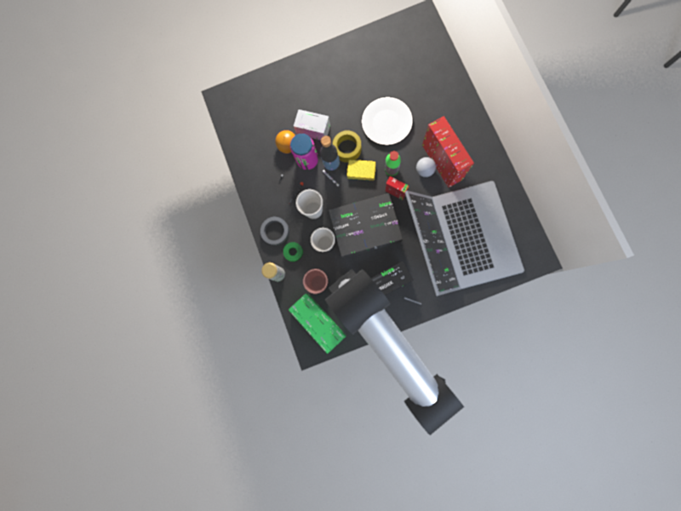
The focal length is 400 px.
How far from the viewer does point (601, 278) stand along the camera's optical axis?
76.90 inches

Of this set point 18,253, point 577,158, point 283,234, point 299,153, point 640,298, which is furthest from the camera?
point 18,253

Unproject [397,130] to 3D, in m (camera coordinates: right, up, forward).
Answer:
(0.214, 0.472, 1.499)

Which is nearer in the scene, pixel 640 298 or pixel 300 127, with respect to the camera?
pixel 300 127

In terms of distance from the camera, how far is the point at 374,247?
1.393 metres

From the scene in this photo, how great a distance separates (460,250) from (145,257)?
1.645 m

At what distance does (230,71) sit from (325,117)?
1121 mm

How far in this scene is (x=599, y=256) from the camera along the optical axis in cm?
116.2

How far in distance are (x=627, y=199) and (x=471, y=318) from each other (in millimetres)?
996

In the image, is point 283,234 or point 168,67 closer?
point 283,234

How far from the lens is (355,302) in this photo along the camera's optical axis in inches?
30.30

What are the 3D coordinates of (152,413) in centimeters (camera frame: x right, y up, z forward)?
(-95.6, -80.4, 201.5)

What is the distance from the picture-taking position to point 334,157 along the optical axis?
1.360m

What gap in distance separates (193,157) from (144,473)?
1658 mm

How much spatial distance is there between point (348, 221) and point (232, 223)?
0.945m

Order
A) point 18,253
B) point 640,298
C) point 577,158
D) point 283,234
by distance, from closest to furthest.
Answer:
point 577,158 < point 283,234 < point 640,298 < point 18,253

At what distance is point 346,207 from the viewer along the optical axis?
1411 mm

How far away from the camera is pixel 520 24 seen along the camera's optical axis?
2.169m

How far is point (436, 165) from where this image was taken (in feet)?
4.777

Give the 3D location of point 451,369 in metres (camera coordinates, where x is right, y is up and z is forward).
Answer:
(0.545, -0.558, 1.943)

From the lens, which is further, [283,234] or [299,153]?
[283,234]

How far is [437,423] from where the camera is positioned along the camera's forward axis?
854mm

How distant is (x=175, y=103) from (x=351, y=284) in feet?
6.476
